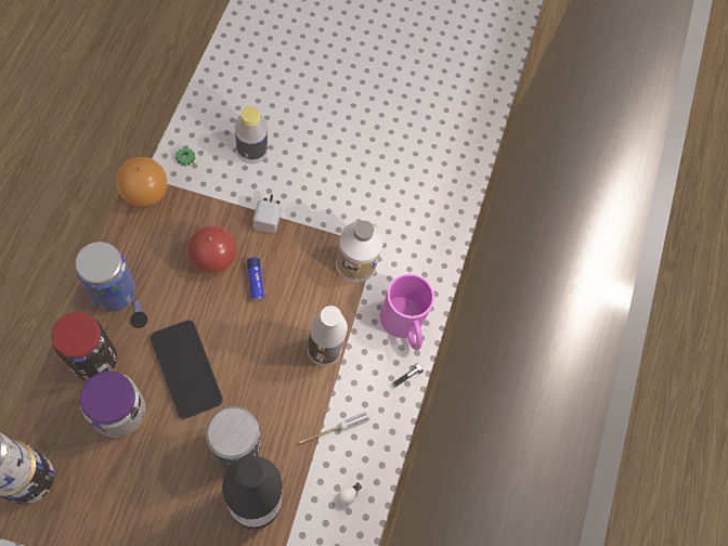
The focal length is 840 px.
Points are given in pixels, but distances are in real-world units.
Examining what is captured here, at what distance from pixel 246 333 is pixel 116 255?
23.9cm

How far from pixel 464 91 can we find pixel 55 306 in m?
1.32

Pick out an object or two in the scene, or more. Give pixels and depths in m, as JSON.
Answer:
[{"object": "bottle", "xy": [252, 491], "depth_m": 0.998}, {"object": "jar", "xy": [112, 404], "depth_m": 1.172}]

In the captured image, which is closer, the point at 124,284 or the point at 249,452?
the point at 249,452

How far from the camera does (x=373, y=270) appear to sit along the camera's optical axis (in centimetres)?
136.1

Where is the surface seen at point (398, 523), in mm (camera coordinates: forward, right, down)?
(2084, 85, 625)

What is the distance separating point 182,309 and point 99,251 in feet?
0.57

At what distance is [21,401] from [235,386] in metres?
1.12

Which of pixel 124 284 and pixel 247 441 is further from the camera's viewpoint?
pixel 124 284

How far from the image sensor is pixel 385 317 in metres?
1.32

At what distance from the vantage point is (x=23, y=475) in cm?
109.0

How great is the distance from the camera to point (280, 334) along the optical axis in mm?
1336

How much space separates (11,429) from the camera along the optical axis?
214.1 centimetres

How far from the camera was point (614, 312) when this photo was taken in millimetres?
829

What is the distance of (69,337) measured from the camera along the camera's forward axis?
3.824 ft

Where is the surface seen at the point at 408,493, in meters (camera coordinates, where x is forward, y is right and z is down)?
(2.073, 0.112, 0.547)

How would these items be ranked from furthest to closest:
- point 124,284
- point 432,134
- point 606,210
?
point 432,134, point 124,284, point 606,210

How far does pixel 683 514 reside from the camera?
2231 mm
